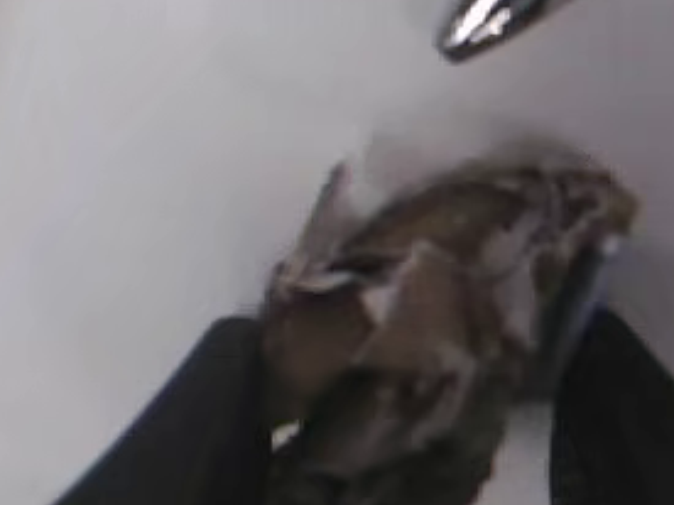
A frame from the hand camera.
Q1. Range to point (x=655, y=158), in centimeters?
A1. approx. 10.6 centimeters

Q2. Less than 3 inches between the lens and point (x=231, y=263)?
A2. no

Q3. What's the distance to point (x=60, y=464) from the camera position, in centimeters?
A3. approx. 14.0 centimeters

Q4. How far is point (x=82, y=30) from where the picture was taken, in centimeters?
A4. approx. 10.9 centimeters

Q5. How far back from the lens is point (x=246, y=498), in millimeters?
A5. approx. 106 millimeters

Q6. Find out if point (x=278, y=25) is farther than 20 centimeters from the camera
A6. no

